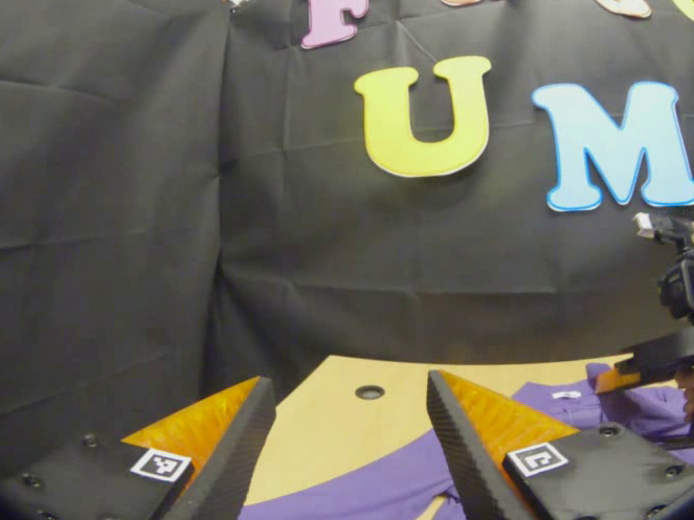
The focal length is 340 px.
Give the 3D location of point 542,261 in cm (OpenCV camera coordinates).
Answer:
(41.5, 1.3, 62.7)

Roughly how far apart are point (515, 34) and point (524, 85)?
0.20 meters

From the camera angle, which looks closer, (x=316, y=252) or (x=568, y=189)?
(x=568, y=189)

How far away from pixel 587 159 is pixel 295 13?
1.14 meters

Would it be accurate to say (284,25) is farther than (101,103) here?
Yes

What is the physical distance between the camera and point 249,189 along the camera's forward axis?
0.98 metres

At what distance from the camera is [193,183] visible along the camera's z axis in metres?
0.98

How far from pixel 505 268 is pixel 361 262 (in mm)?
337

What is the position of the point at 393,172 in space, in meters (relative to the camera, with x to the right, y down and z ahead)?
(0.112, -0.239, 0.773)

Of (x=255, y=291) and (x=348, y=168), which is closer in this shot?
(x=348, y=168)

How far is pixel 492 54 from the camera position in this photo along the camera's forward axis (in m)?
0.65

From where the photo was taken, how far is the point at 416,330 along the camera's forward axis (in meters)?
0.75

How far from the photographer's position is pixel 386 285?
0.78 meters

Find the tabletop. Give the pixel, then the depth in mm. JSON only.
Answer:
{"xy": [368, 391], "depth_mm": 618}

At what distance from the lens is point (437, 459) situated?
39.9 centimetres

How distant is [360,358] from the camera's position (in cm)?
81.6

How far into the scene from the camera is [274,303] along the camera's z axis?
0.93 metres

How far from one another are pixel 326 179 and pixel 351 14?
0.70 m
